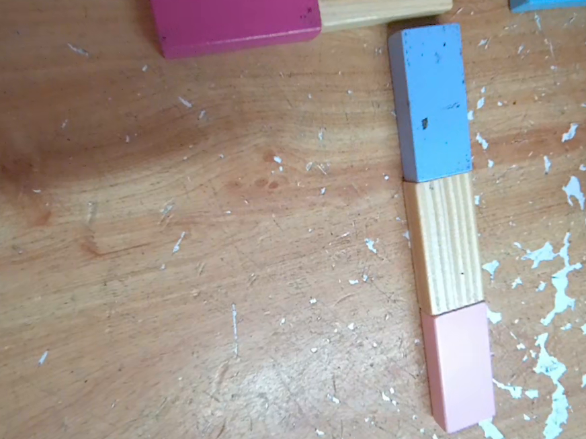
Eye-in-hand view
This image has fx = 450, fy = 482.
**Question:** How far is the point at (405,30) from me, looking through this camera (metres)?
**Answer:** 0.186 m

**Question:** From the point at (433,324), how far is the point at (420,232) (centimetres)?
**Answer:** 4.3 cm

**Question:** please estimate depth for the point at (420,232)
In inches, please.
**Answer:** 7.9 in

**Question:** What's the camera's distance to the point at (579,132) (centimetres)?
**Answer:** 22.7 cm

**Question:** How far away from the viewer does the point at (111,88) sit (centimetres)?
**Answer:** 18.0 cm

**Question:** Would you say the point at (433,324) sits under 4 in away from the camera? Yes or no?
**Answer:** No

